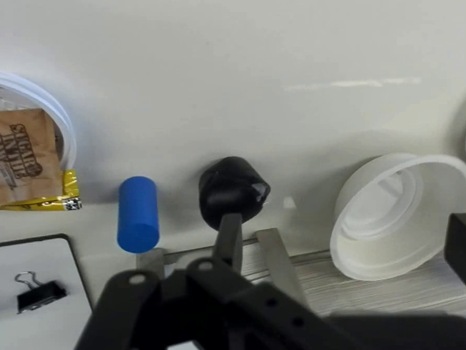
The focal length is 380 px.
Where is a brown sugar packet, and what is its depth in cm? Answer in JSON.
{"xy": [8, 136], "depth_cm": 24.9}
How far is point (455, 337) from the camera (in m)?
0.09
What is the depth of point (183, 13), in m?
0.26
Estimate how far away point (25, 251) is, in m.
0.32
